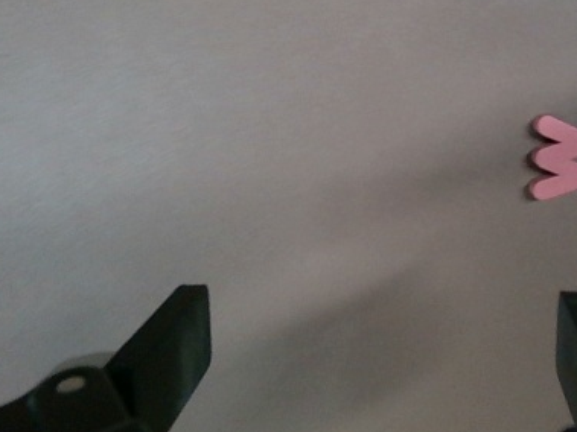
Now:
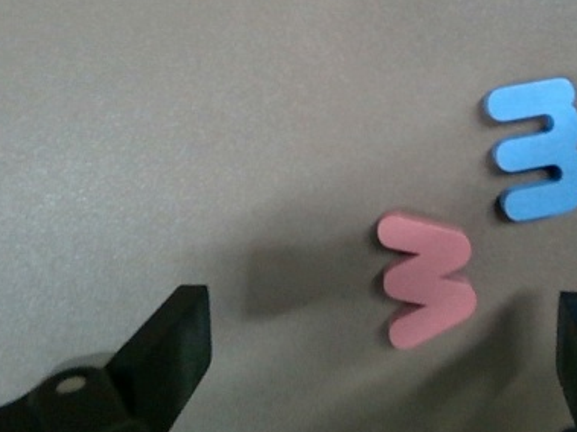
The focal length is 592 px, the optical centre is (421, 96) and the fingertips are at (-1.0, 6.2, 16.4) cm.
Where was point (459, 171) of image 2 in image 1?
out of view
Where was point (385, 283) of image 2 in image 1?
[536, 158]
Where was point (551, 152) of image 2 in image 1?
out of view
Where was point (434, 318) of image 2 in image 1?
[564, 183]
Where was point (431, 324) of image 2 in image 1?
[562, 187]
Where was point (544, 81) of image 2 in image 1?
out of view
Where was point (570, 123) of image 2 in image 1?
out of view
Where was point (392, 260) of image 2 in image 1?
[541, 144]
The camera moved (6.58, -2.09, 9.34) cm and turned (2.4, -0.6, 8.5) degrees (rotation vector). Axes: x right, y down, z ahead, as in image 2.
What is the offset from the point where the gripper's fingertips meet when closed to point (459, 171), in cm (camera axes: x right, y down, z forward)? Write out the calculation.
Same point in image 1: out of view, so can't triangulate
Depth by eye: about 16.4 cm
Right of the camera = (x - centre x) * depth / focal length = (459 - 421) * 16.4 / 592 = 1.1 cm
Down from the camera = (y - centre y) * depth / focal length = (171 - 96) * 16.4 / 592 = 2.1 cm
From the fingertips = (right, down, depth) - fingertips = (1.1, 2.1, 16.4) - (-1.0, 6.2, 16.4) = (2.1, -4.1, 0.0) cm
Is that point where the fingertips would close? no
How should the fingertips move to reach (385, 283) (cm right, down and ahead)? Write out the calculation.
Same point in image 1: (536, 158)
Lens distortion: small
Without the rotation = (536, 158) rotated by (-2.4, 0.6, -8.5) degrees = (553, 165)
Disparity in x = 553 - 385 = 168 px
Pixels from centre = 553 - 421 = 132 px
Depth = (focal length * move right - pixels from centre * move ahead) / disparity = (592 * 6.58 - 132 * 9.34) / 168 = (3895.36 - 1232.88) / 168 = 2662.48 / 168 = 15.8 cm
Right of the camera = (x - centre x) * depth / focal length = (385 - 421) * 15.8 / 592 = -1.0 cm
Down from the camera = (y - centre y) * depth / focal length = (283 - 96) * 15.8 / 592 = 5.0 cm
From the fingertips = (right, down, depth) - fingertips = (-1.0, 5.0, 15.8) - (-1.0, 6.2, 16.4) = (0.0, -1.2, -0.6) cm
Is that point where the fingertips would close? maybe
